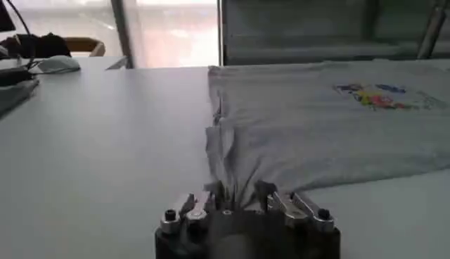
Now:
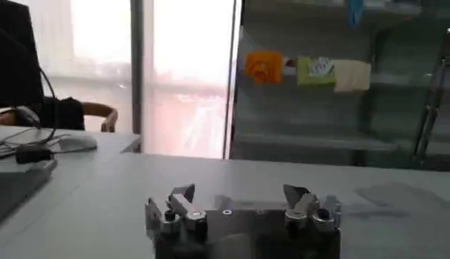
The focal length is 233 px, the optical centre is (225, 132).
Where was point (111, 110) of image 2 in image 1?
[96, 43]
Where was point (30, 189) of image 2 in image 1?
[12, 101]
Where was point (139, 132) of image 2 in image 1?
[131, 65]
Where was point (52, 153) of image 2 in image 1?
[32, 74]
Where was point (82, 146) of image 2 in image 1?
[63, 67]
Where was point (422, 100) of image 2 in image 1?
out of view
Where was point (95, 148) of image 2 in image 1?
[78, 68]
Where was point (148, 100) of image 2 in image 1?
[133, 29]
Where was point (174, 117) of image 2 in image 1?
[164, 45]
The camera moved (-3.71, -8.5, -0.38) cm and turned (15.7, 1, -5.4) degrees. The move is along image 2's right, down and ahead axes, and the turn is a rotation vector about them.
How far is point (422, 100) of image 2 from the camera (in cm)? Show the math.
Same point in image 1: out of view, so can't triangulate
Estimated depth ~ 141.3 cm
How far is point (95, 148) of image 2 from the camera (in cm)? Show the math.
Same point in image 1: (78, 68)
Lens distortion: small
With the camera's turn undone = (78, 68) rotated by (-15.7, -1, 5.4) degrees = (82, 120)
Disparity in y = 120 - 148 = -28 px
Pixels from centre = 120 - 132 = -12 px
Depth = (focal length * move down - pixels from centre * move ahead) / disparity = (233 * (-8.5) - (-12) * (-0.38)) / (-28) = (-1980.5 - 4.56) / (-28) = -1985.06 / (-28) = 70.9 cm
